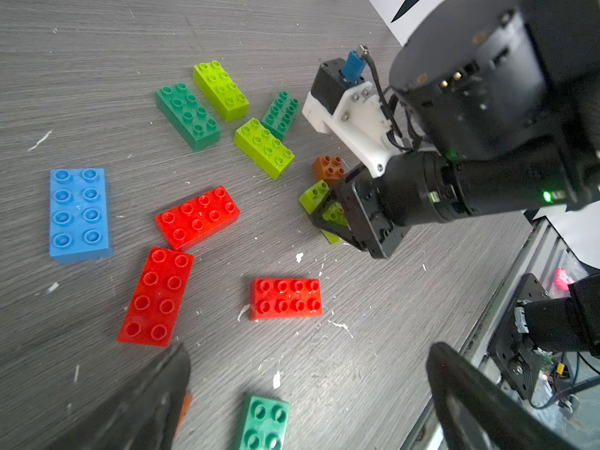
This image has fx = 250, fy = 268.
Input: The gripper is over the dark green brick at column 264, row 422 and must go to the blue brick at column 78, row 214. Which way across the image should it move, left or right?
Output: left
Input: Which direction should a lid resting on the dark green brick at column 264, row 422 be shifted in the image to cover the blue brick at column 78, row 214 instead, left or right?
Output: left
